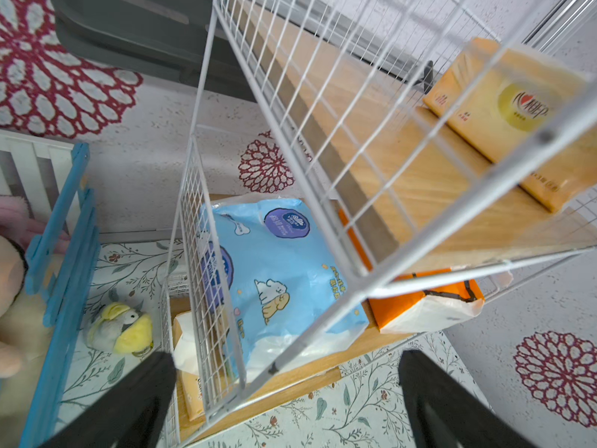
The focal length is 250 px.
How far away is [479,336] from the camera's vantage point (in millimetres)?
677

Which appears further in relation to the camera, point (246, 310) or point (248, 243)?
point (248, 243)

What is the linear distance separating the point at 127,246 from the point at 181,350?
22.8cm

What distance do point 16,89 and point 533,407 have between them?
106.4 centimetres

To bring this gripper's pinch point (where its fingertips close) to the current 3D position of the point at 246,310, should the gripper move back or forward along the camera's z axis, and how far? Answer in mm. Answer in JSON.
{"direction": "forward", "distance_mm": 75}

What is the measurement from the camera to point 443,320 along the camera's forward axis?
0.821 ft

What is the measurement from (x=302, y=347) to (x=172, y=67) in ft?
0.820

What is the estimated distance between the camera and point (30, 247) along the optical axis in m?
0.205

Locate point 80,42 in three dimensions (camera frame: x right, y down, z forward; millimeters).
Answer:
(-169, -132, 189)

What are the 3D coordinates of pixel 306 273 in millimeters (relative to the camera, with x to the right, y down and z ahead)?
(5, 36, 194)

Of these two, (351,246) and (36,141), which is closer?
(351,246)

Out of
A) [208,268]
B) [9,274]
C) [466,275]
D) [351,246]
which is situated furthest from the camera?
[9,274]

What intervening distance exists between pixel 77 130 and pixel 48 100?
4.3 centimetres

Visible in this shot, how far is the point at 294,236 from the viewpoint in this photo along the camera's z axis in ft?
0.728

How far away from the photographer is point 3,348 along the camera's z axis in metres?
0.219

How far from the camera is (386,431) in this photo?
0.468 meters

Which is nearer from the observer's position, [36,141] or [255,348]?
[255,348]

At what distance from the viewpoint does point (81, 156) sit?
0.278 metres

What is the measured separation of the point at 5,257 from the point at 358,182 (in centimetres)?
32.7

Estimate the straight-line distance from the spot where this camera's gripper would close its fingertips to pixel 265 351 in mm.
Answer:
68

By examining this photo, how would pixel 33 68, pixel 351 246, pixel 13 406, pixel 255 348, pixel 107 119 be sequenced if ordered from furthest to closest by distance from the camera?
1. pixel 107 119
2. pixel 33 68
3. pixel 13 406
4. pixel 255 348
5. pixel 351 246

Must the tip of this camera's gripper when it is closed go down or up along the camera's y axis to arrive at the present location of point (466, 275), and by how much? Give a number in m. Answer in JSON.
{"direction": "up", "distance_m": 0.033}

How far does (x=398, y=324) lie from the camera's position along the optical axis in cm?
25.4

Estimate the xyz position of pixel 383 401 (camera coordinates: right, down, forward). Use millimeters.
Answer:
(168, 329, 501)

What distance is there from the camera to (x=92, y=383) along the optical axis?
12.73 inches

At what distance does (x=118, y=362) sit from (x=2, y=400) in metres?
0.117

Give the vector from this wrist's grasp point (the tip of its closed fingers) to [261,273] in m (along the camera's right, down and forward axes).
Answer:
(-0.027, -0.015, 0.092)
